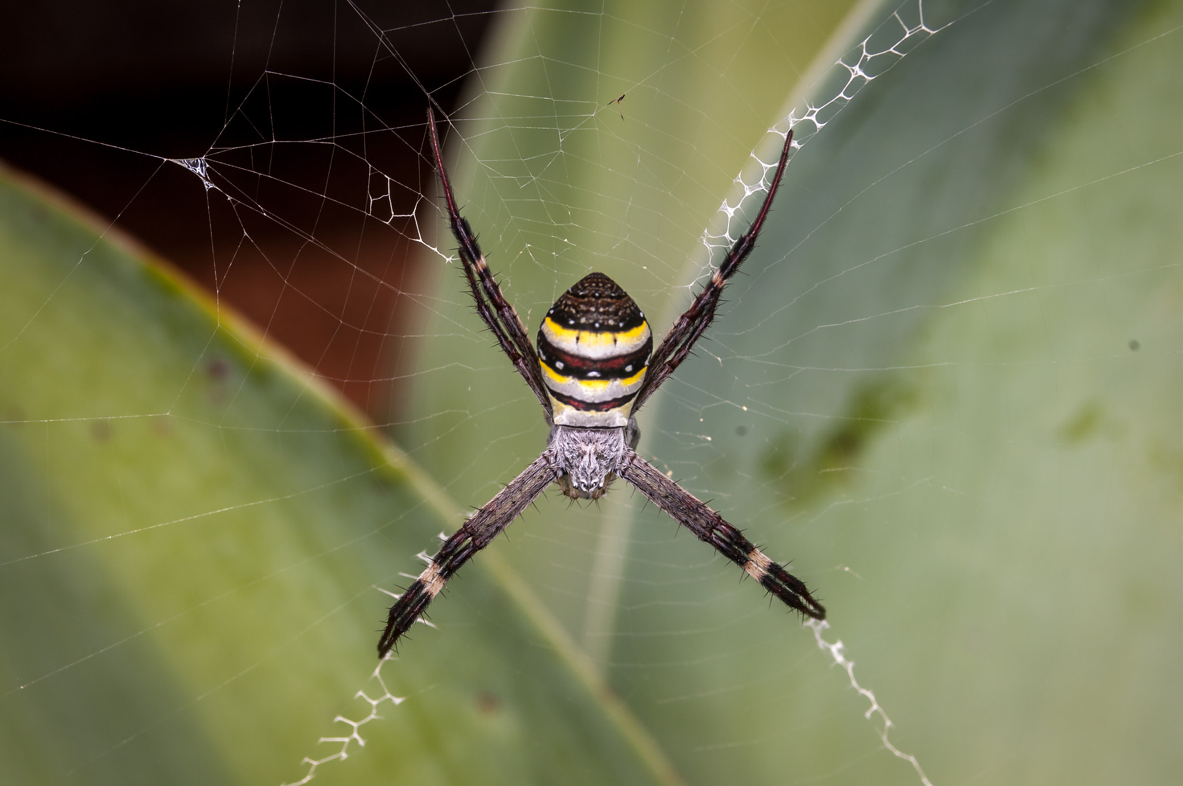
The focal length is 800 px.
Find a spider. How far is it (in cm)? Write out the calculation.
Pixel: (590, 410)
Edges: (382, 656), (605, 278)
Size in pixels = sqrt((605 - 382)^2 + (656 - 278)^2) = 439 px
Real size ≈ 2.7 cm
Depth = focal length * real size / size in pixels = 800 * 2.7 / 439 = 4.9 cm
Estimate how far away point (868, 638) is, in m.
0.042
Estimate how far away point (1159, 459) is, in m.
0.035
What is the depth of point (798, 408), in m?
0.042
